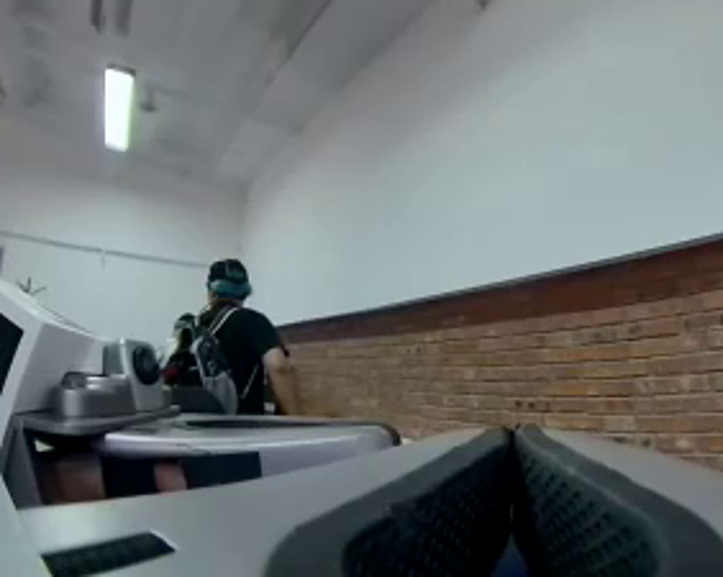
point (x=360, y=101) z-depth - 2.62 meters
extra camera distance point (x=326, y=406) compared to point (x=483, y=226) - 1.52 meters
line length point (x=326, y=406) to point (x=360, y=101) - 2.25 meters
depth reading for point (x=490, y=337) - 1.66 meters
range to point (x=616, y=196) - 1.02 meters
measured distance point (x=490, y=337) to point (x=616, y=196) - 0.86 meters
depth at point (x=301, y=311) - 3.12 meters
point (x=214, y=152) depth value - 4.24 meters
